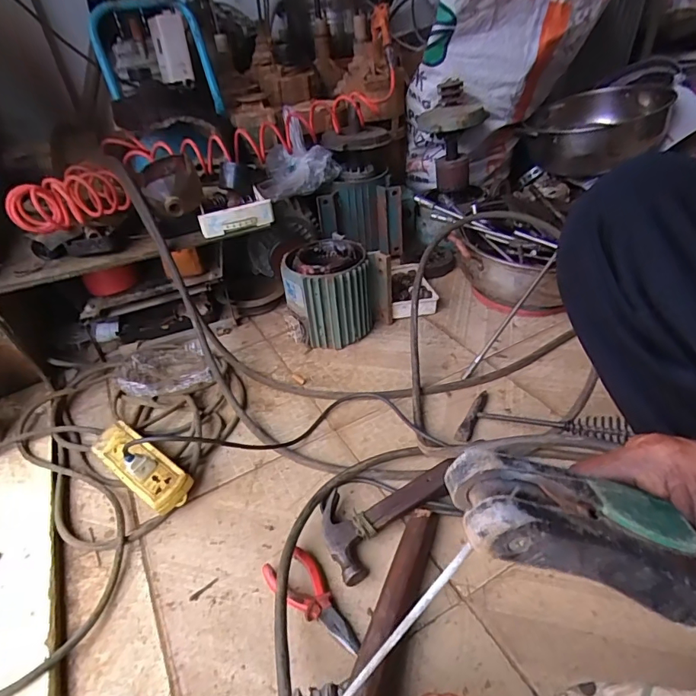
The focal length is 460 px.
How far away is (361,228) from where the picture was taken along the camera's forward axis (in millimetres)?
1071

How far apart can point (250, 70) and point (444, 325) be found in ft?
3.492

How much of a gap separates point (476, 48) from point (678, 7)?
69.0 centimetres

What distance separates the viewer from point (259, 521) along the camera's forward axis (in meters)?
0.599

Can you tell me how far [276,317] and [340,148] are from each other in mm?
392

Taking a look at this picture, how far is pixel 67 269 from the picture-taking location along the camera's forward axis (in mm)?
778

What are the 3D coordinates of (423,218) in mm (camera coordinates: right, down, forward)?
(180, -310, 1112)

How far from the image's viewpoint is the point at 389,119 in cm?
111.4

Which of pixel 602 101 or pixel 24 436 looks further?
pixel 602 101

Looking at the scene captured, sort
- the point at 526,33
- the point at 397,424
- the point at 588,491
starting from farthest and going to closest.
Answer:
the point at 526,33, the point at 397,424, the point at 588,491

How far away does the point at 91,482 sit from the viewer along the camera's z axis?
67.1 cm

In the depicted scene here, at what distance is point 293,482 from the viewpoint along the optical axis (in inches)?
25.14

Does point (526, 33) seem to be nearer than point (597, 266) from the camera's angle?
No

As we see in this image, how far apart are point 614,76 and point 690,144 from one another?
284mm

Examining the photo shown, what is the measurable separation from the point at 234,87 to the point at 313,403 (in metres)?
1.008

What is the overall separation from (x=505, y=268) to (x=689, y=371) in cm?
52.2

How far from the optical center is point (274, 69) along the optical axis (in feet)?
4.360

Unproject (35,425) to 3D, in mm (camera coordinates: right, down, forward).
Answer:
(-531, 131, 786)

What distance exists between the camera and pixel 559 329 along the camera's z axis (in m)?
0.849

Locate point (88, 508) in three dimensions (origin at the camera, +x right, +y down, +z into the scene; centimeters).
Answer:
(-36.2, 22.4, 64.6)

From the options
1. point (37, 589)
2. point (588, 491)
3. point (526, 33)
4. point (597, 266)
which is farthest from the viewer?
point (526, 33)

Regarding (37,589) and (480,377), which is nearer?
(37,589)

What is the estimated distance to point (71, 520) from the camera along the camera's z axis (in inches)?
24.79
